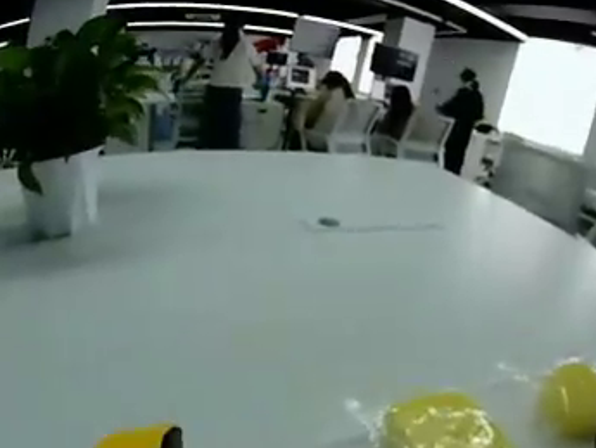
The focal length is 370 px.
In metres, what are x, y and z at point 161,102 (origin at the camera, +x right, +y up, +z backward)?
(-1.248, 1.063, -2.962)

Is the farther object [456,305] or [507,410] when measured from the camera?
[456,305]

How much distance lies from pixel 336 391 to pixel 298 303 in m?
0.136

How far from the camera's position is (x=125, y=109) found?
1.702 ft

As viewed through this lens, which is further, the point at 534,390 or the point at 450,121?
the point at 450,121

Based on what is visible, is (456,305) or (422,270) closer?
(456,305)

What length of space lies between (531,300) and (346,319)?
301mm

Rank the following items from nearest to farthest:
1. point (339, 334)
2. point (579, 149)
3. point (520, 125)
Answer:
point (339, 334) < point (579, 149) < point (520, 125)

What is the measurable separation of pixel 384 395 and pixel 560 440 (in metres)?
0.175

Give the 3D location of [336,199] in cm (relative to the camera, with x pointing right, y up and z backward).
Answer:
(8.0, 5.1, -77.5)

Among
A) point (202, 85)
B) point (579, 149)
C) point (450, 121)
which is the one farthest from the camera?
point (579, 149)

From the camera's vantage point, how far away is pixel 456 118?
3339mm

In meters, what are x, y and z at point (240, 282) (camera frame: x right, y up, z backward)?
(-0.071, -0.070, -0.441)

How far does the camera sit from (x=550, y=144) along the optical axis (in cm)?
426.6

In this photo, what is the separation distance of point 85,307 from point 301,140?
2858 millimetres

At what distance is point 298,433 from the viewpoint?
248 mm

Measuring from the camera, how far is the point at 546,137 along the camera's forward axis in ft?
14.143

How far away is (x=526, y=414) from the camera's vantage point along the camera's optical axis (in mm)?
258

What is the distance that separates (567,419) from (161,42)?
7.305 metres

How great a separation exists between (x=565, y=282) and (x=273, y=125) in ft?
9.714

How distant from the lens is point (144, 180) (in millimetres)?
768

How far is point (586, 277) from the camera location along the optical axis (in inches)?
21.82

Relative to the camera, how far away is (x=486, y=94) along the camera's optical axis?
5.256m
